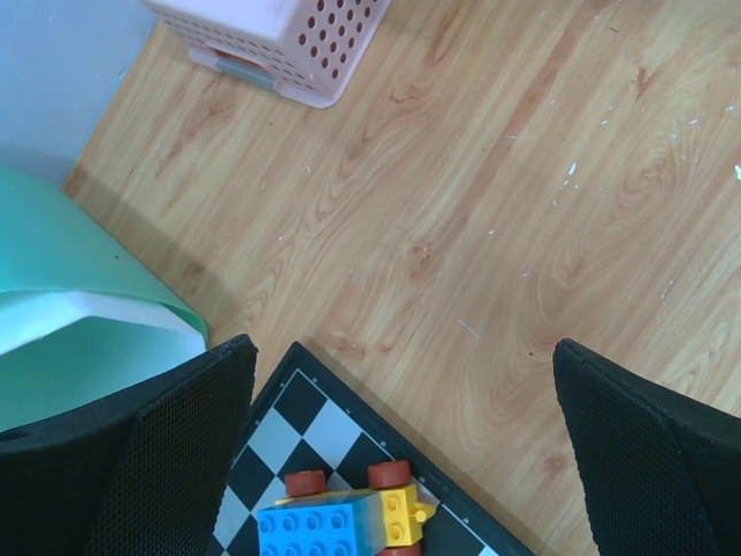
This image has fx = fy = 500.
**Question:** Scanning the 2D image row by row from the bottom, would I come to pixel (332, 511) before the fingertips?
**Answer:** Yes.

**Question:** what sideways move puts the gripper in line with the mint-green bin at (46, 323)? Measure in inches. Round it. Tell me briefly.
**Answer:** Maybe 8 inches to the left.

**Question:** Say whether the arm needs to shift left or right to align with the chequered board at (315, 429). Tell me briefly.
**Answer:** Left, that's it.

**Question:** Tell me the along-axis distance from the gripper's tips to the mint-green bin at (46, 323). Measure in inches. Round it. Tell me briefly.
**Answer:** 3 inches or so.

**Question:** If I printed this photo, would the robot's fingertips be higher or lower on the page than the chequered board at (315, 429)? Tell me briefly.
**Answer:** In the photo, the robot's fingertips appear higher than the chequered board at (315, 429).

